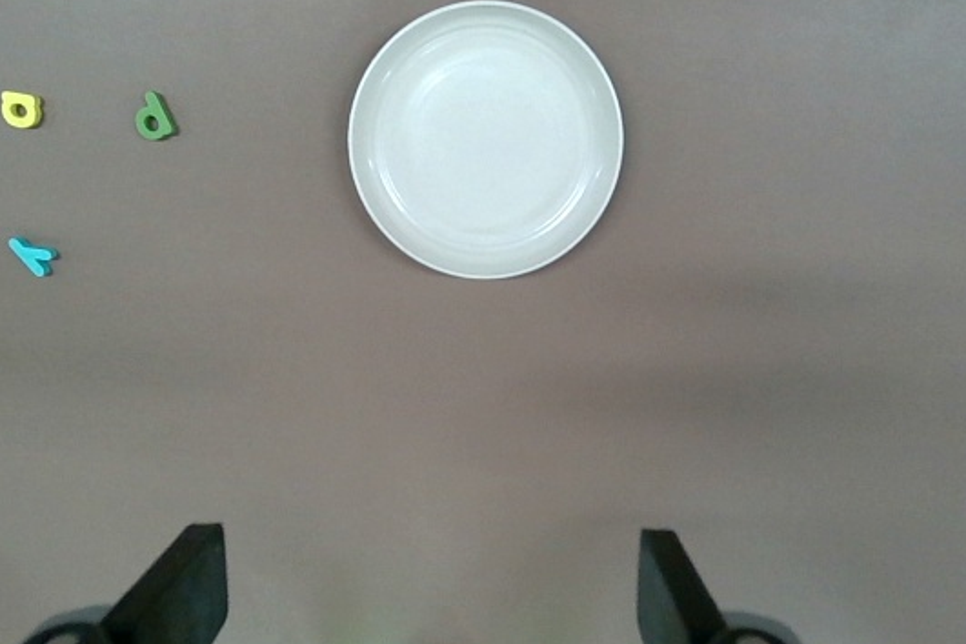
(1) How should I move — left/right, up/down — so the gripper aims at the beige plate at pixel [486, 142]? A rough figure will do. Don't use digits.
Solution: one inch to the right, five inches up
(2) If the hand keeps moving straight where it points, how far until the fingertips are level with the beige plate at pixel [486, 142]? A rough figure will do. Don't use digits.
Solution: fifteen inches
